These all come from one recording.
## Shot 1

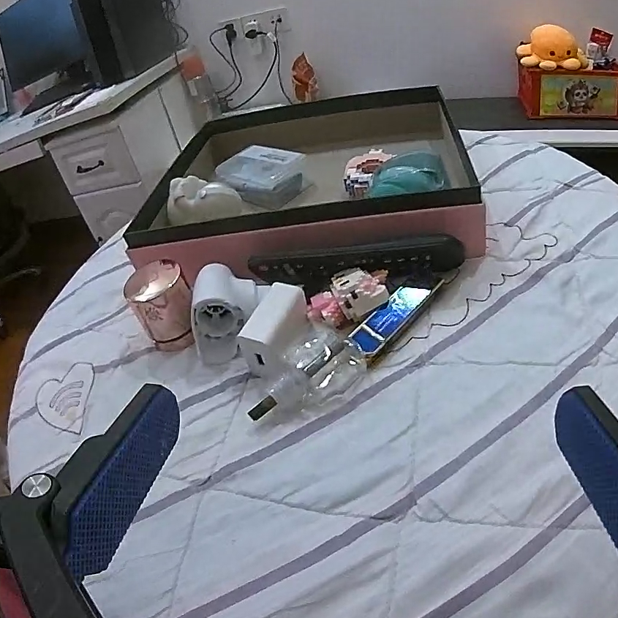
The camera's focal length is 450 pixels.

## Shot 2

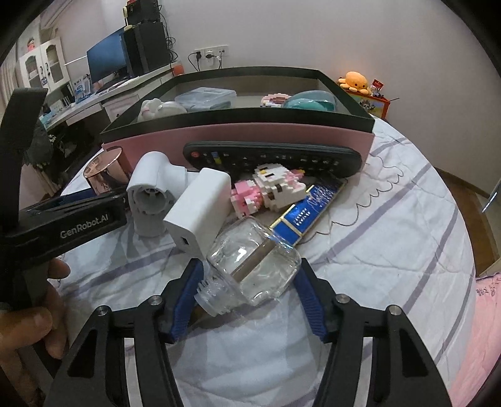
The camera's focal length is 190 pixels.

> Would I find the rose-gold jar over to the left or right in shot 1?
left
